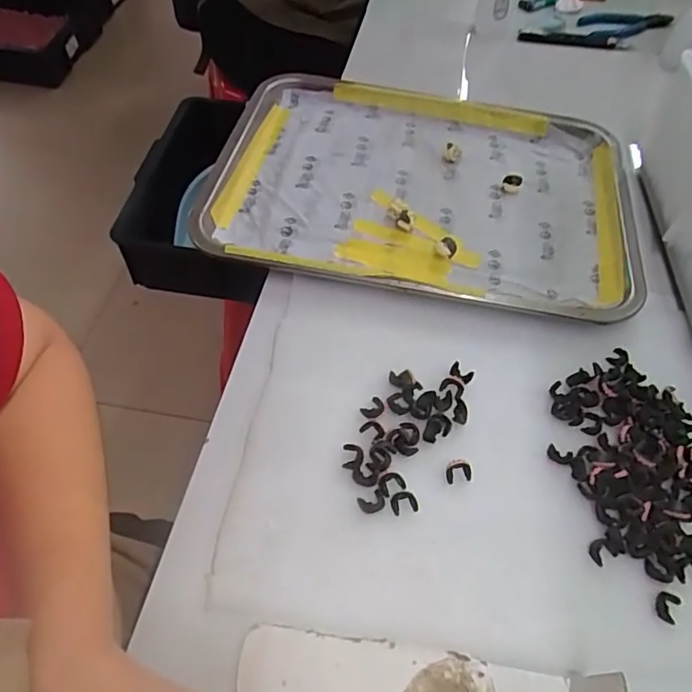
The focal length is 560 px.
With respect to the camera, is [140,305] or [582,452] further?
[140,305]

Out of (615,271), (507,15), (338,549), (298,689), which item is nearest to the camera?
(298,689)

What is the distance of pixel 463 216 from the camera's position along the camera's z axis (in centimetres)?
47.4

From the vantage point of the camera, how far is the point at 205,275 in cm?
75.8

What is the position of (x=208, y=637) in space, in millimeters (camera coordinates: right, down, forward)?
(-70, 150, 288)

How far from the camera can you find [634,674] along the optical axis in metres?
0.289

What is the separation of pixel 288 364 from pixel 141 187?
536mm

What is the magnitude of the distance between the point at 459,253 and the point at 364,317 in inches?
4.20

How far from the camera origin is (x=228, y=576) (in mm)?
306

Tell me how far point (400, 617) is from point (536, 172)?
0.403m

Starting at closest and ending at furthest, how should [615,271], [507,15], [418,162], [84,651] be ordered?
[84,651]
[615,271]
[418,162]
[507,15]

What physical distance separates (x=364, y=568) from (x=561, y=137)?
45.2cm

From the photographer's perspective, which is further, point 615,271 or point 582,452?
point 615,271

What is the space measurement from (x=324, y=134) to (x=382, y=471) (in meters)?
0.344

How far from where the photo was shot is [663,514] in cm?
32.7

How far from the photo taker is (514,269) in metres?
0.446

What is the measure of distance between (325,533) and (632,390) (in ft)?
0.734

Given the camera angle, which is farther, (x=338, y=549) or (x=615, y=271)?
(x=615, y=271)

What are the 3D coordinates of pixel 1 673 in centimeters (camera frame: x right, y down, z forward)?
(-11.4, 10.9, 18.6)

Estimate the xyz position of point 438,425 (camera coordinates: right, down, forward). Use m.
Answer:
(0.060, 0.051, 0.359)

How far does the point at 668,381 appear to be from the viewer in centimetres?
38.7

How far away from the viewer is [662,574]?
313 mm

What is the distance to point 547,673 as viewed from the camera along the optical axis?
284mm
